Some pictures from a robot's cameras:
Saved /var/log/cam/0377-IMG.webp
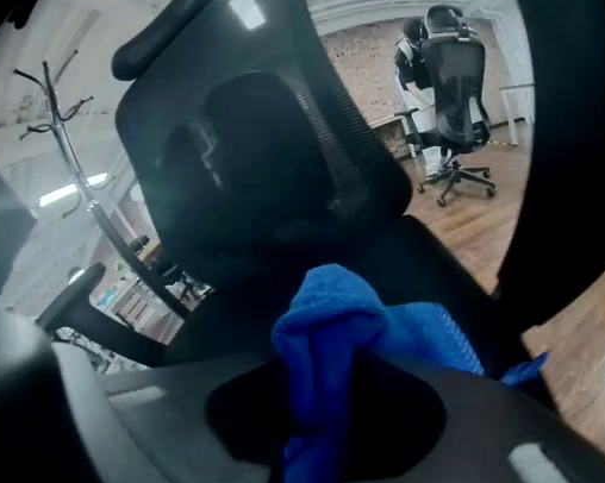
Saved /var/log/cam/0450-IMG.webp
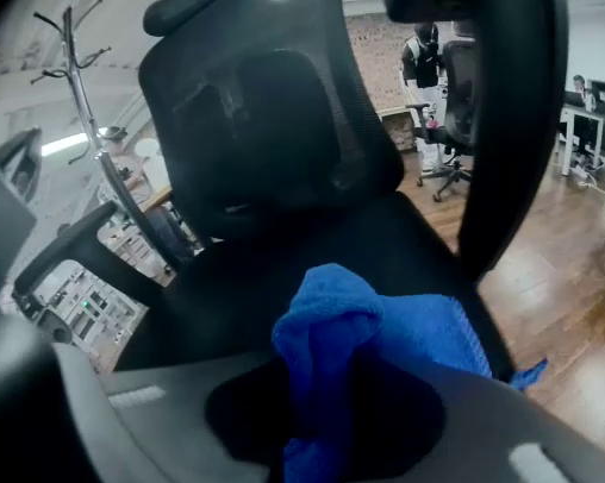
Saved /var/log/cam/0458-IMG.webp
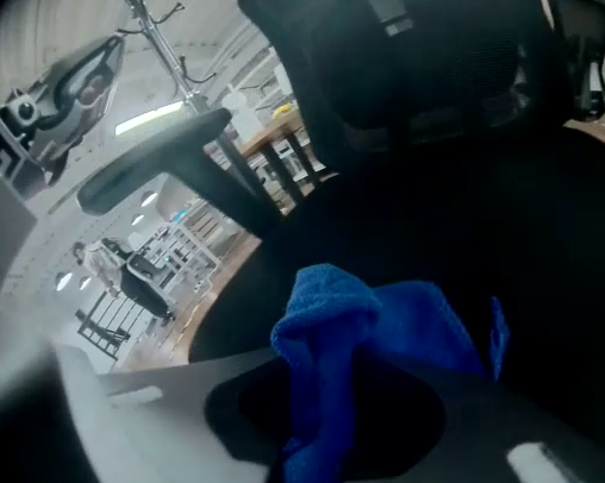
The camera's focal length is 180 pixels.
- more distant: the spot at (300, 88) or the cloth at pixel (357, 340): the spot at (300, 88)
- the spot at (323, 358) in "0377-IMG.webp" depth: 7.8 cm
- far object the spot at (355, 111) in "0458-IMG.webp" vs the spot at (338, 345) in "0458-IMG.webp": the spot at (355, 111) in "0458-IMG.webp"
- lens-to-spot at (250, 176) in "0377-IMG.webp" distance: 26.4 cm
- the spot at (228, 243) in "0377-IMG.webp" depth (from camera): 32.8 cm
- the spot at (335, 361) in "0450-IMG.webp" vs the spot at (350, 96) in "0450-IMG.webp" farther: the spot at (350, 96) in "0450-IMG.webp"
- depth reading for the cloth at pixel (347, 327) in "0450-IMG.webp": 7.9 cm
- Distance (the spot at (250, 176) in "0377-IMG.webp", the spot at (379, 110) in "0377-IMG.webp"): 270.3 cm
